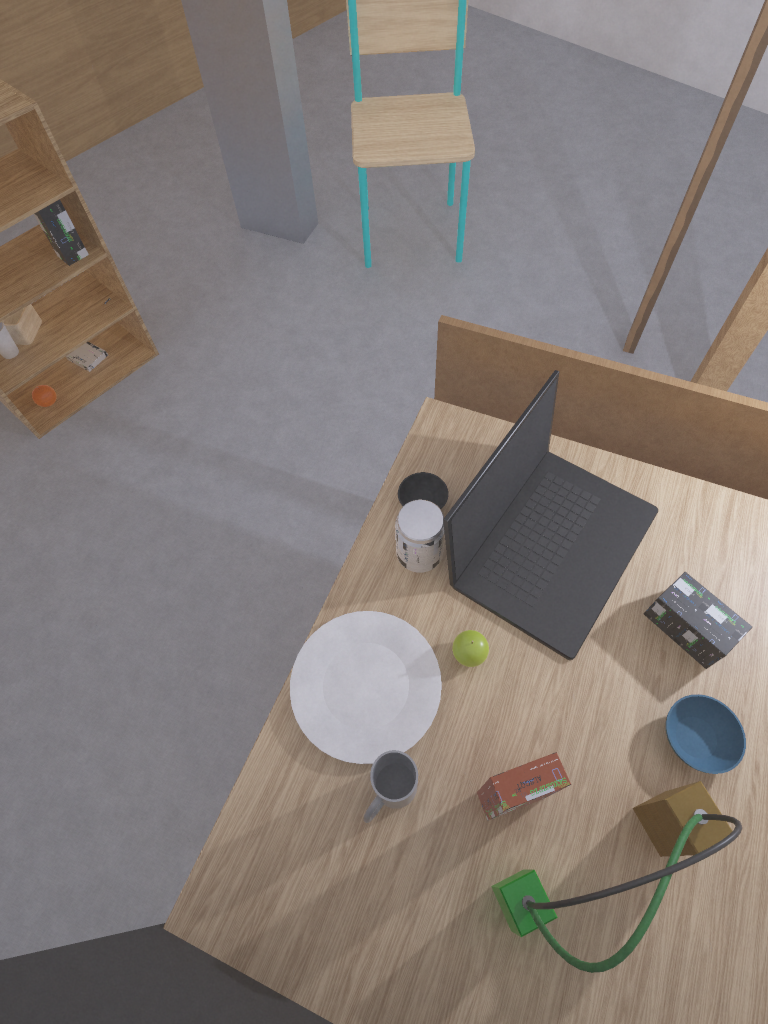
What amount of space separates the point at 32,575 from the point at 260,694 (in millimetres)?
847

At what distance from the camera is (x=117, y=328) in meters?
2.480

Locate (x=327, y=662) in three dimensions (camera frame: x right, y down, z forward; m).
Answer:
(-0.095, 0.254, 1.054)

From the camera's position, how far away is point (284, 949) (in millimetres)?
863

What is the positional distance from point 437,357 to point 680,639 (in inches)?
28.82

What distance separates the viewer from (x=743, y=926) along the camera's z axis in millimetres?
857

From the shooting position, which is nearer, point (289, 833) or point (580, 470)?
point (289, 833)

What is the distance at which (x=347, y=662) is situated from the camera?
1.054m

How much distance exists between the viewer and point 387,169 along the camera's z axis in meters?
2.958

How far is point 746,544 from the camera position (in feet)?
3.741

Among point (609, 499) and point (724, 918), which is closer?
point (724, 918)

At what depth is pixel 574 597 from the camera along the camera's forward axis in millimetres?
1089

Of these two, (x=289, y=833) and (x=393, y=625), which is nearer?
(x=289, y=833)

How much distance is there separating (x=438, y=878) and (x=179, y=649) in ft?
3.805

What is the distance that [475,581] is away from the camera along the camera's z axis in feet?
3.643

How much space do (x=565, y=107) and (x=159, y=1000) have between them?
148.20 inches

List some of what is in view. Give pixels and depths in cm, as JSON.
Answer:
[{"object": "box", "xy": [697, 620], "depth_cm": 99.5}]

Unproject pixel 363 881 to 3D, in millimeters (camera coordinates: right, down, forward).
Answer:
(-29, 531, 900)
